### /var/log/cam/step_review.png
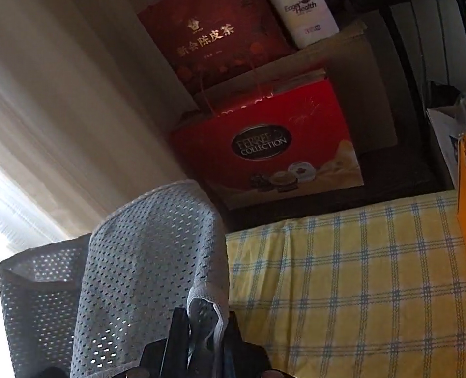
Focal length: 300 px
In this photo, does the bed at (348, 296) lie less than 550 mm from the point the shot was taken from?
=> yes
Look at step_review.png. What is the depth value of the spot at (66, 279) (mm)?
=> 167 mm
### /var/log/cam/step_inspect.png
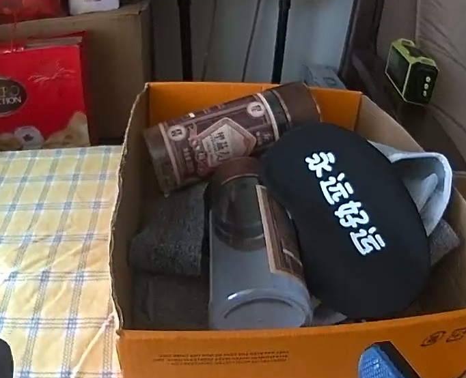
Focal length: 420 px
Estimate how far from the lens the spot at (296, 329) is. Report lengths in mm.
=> 187 mm
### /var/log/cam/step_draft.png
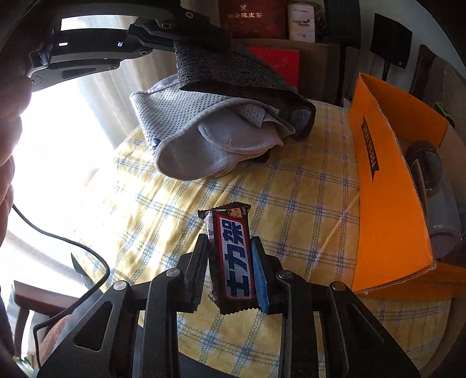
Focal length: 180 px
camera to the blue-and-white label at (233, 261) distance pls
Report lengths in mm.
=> 100 mm
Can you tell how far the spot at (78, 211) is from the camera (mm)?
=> 203 mm
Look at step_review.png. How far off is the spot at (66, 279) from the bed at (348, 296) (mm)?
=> 232 mm
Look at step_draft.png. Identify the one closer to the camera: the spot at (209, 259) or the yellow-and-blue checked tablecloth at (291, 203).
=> the spot at (209, 259)
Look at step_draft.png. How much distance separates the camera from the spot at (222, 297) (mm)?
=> 89 mm
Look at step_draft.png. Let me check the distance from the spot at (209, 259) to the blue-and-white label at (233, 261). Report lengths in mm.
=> 15 mm
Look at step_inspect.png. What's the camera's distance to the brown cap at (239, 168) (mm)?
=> 345 mm
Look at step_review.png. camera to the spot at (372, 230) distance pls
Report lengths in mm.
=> 284 mm
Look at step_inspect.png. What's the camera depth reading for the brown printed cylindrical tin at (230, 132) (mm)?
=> 366 mm
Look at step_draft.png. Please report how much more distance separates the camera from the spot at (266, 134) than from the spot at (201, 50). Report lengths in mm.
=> 76 mm
